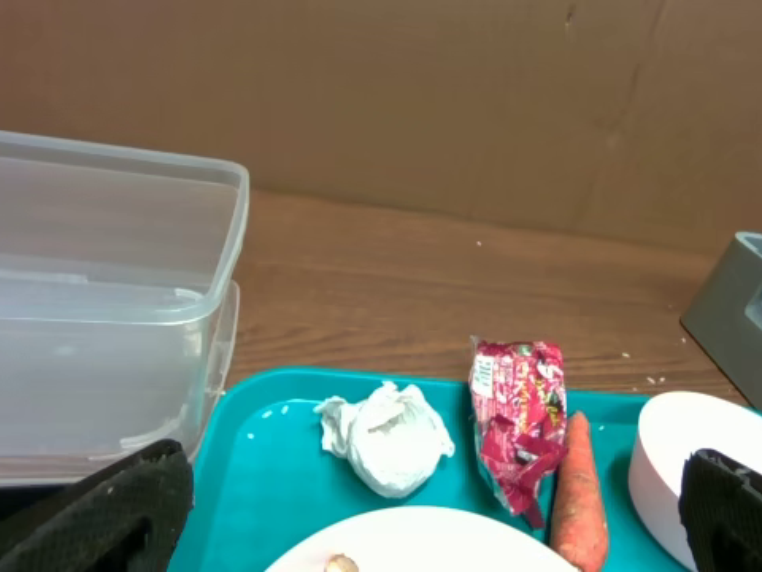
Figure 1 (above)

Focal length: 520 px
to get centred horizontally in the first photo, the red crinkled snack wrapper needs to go left.
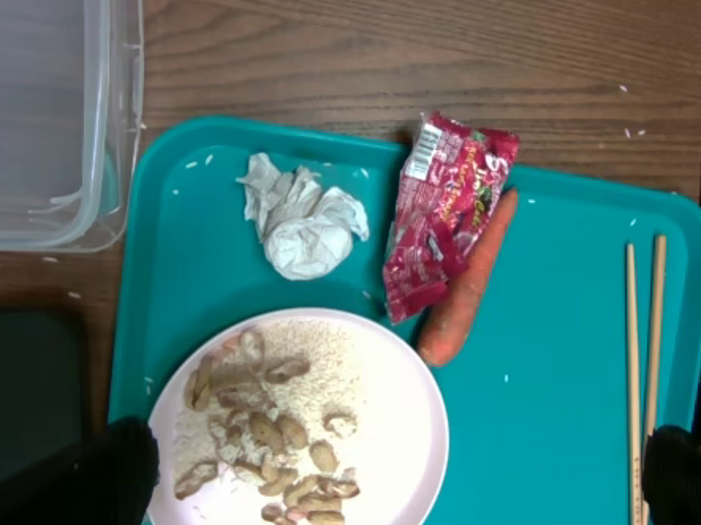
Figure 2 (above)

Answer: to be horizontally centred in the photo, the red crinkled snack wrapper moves left.
